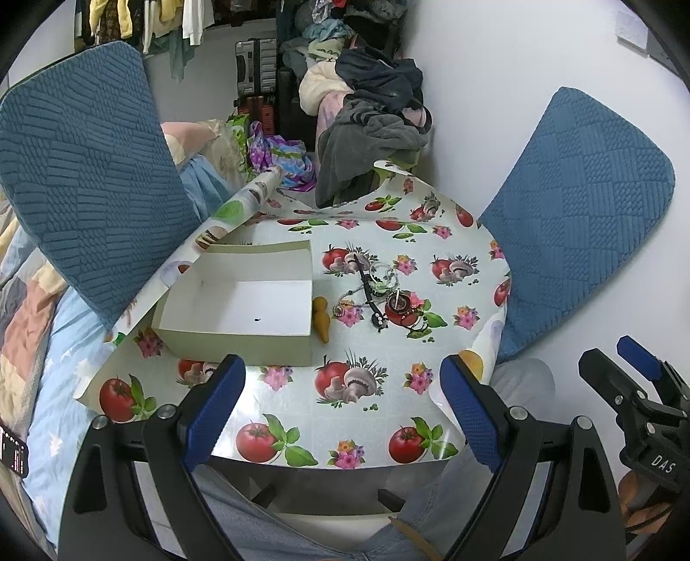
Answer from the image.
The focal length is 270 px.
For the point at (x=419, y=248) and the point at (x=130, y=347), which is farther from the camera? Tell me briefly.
The point at (x=419, y=248) is further.
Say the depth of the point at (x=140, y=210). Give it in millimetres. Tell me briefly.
Approximately 355 millimetres.
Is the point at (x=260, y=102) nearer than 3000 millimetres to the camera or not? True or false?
true
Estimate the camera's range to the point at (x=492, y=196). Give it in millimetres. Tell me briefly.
673 millimetres from the camera.
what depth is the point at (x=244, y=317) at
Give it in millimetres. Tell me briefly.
Estimated at 461 millimetres.
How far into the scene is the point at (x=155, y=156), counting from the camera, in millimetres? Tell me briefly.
The depth is 374 millimetres.
